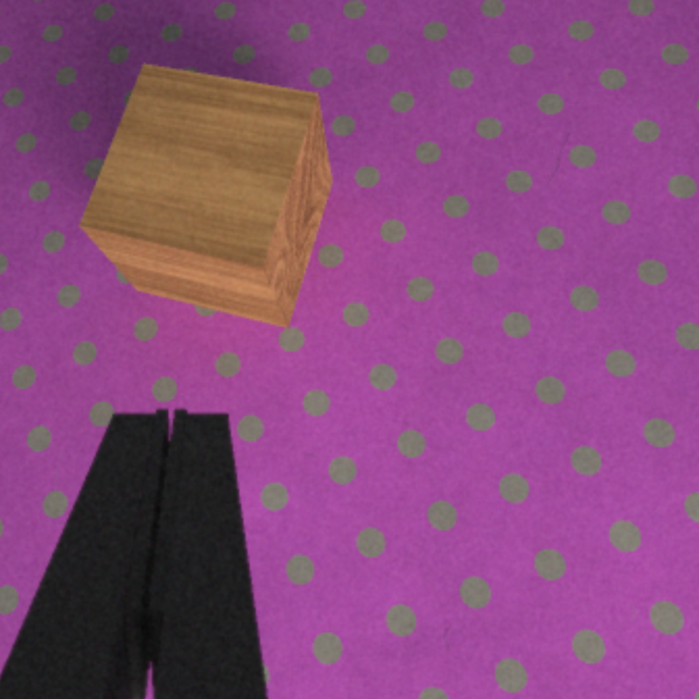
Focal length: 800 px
> left/right distance from the fingertips to the cube @ 213,192
It comes to 0.4 cm right.
> nearest to the jaws — pixel 42,373 or pixel 514,36?
The closer one is pixel 42,373.
> Approach-axis distance from fingertips to the cube @ 213,192, please.
I'd say 9.1 cm.
> you need to point at the cube @ 213,192 - up or down in your camera picture?
Head up to aim at the cube @ 213,192.
